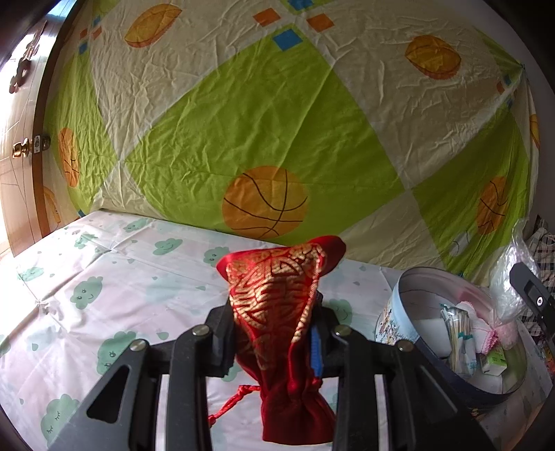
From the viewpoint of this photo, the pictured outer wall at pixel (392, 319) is 0.20 m away.
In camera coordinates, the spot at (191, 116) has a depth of 0.30 m.
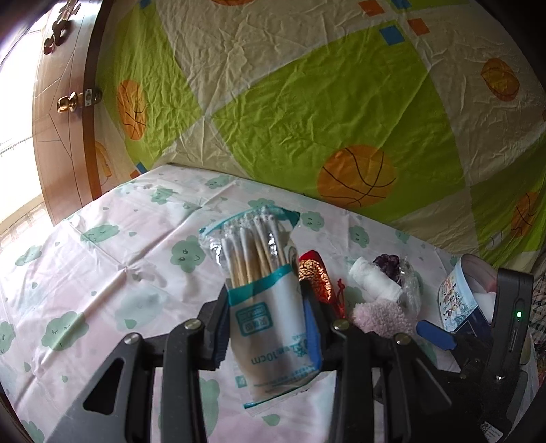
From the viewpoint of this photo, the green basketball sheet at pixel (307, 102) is 0.30 m away.
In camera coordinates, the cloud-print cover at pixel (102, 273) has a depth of 0.19 m.
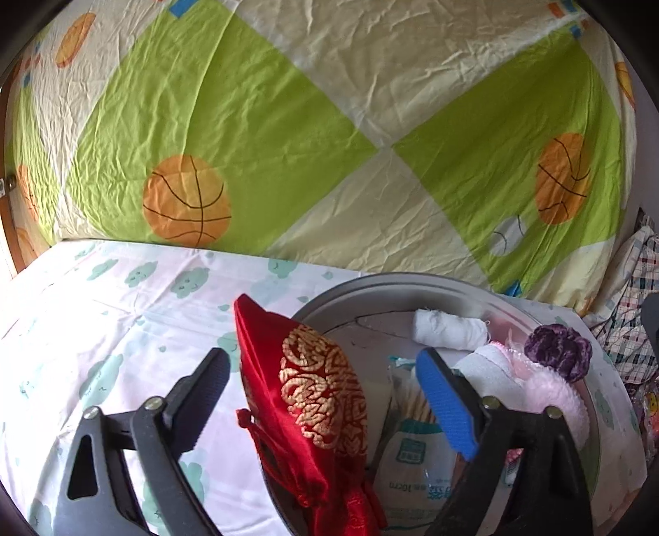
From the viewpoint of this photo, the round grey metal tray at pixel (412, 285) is 0.23 m away.
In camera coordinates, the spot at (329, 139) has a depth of 0.24 m.
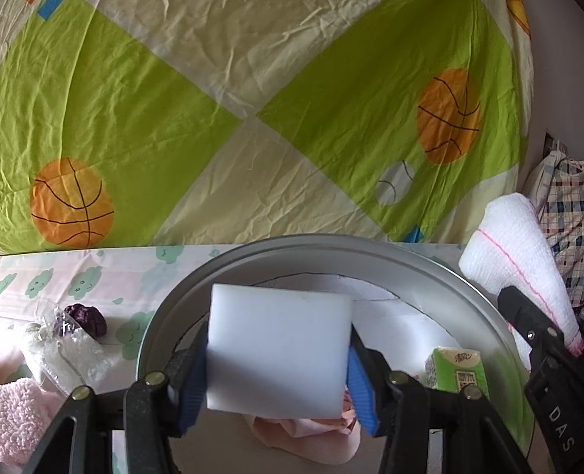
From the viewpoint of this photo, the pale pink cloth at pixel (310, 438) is 0.13 m away.
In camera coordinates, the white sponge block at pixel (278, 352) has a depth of 0.09 m.
